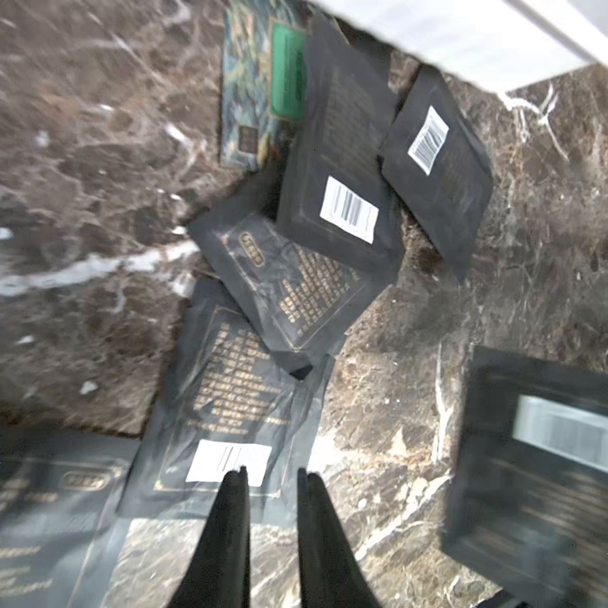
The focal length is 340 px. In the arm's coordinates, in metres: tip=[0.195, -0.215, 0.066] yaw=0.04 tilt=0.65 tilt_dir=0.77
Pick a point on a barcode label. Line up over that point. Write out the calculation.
Barcode label: pixel (214, 457)
Going straight down, the gripper lands at: (219, 420)
Error right in the picture ≈ -0.003 m
Error up in the picture ≈ -0.015 m
Picture right, in the arm's axes = (cos(yaw), sin(yaw)) = (cos(0.04), sin(0.04)) = (0.999, 0.040)
Picture up, in the arm's axes = (-sin(yaw), cos(yaw)) = (-0.040, 0.999)
Move = error right * picture right + error up * picture up = -0.003 * (0.999, 0.040) + (-0.015) * (-0.040, 0.999) = (-0.002, -0.015) m
Target = tip + move = (0.195, -0.215) + (-0.002, -0.015) = (0.193, -0.230) m
Length of the move = sqrt((-0.002)^2 + (-0.015)^2) = 0.015 m
Lined up before moving (within 0.02 m)? 0.015 < 0.02, so yes
